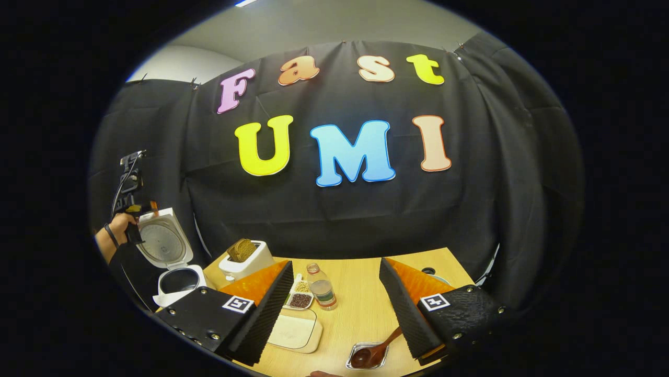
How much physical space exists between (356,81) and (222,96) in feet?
2.550

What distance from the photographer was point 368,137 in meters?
0.743

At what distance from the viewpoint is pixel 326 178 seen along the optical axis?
0.794m

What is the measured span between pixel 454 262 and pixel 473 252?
336 mm

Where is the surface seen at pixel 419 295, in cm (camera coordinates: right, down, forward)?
(5.0, 7.1, 7.4)

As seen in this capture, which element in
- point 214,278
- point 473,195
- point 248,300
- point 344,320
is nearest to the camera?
point 248,300

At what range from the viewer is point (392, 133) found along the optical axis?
72.7 cm

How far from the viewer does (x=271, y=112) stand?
2.478ft

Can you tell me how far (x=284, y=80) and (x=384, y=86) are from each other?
549 mm

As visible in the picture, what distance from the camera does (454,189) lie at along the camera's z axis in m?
0.704

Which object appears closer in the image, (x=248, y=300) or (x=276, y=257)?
(x=248, y=300)

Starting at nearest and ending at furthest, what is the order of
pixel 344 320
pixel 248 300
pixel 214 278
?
pixel 248 300 → pixel 344 320 → pixel 214 278

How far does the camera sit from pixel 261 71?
0.681 m

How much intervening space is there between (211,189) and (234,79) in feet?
2.521

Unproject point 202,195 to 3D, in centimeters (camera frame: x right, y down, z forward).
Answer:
(-80.1, 2.3, 77.1)

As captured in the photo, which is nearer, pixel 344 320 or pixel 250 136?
pixel 344 320

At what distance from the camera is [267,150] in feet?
2.614

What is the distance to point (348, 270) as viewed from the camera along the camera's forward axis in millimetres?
629

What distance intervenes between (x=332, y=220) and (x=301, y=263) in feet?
0.927

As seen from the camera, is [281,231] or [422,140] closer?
[422,140]

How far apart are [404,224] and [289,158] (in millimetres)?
674

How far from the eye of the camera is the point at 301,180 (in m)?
0.810

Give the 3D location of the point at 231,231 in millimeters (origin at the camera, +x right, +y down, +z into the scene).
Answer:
(-633, 273, 855)
